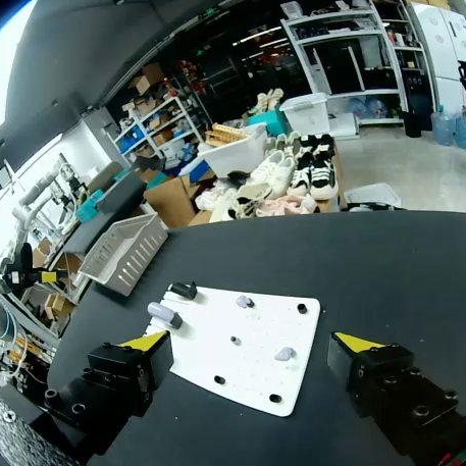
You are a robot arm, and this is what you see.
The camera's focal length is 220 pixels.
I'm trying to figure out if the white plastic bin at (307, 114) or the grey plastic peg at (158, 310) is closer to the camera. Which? The grey plastic peg is nearer the lens.
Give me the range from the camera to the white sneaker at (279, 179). It's about 92.0 cm away.
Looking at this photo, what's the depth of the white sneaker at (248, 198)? About 82.3 cm.
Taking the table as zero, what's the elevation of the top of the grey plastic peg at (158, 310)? Its top is 5.4 cm up.
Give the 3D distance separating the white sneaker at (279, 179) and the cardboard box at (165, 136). Around 351.3 cm.
